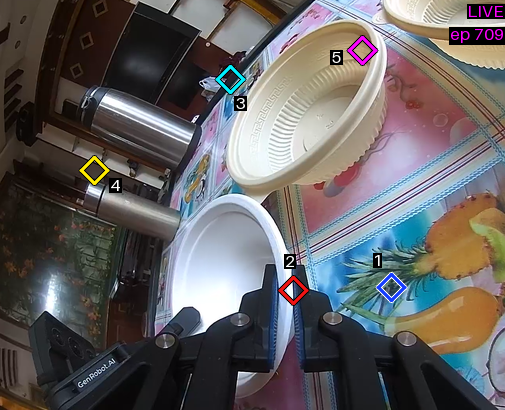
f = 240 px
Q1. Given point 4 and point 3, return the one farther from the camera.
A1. Point 4.

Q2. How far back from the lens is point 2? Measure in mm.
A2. Close to 103 millimetres.

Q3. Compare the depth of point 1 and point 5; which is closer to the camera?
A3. Point 1.

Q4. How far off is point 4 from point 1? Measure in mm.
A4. That's roughly 3781 millimetres.

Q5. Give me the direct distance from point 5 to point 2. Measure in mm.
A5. Approximately 159 millimetres.

